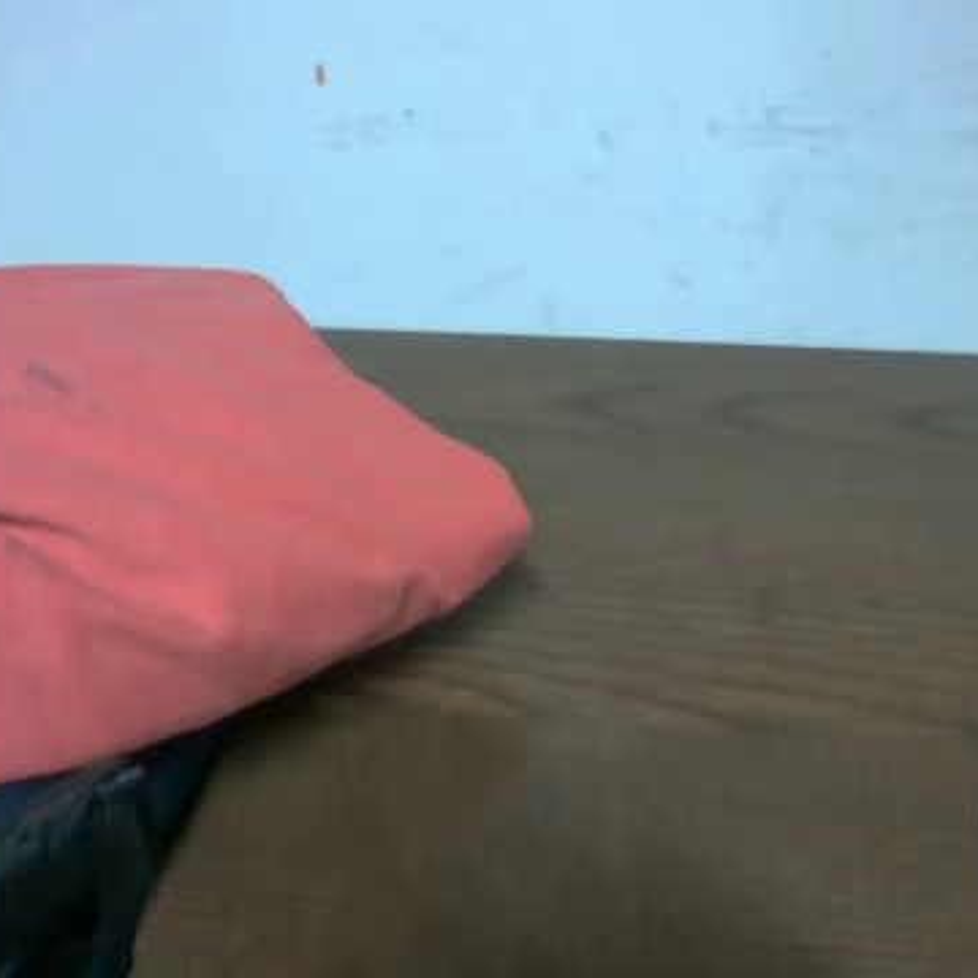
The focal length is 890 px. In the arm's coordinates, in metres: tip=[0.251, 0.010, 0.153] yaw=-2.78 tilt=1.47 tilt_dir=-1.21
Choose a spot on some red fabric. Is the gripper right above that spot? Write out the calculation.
Red fabric: pixel (91, 484)
Spot straight below the gripper: below the image
Offset right in the image ≈ -0.139 m
Offset up in the image ≈ 0.154 m
Image right, in the arm's axes = (cos(yaw), sin(yaw)) = (cos(-2.78), sin(-2.78)) = (-0.935, -0.354)
Image up, in the arm's axes = (-sin(yaw), cos(yaw)) = (0.354, -0.935)
Move = offset right × image right + offset up × image up = -0.139 × (-0.935, -0.354) + 0.154 × (0.354, -0.935) = (0.184, -0.095) m
New position = tip + move = (0.251, 0.010) + (0.184, -0.095) = (0.435, -0.085) m
Length of the move = √(0.184² + (-0.095)²) = 0.207 m
Lined up (within 0.02 m)? 0.207 ≥ 0.02, so no
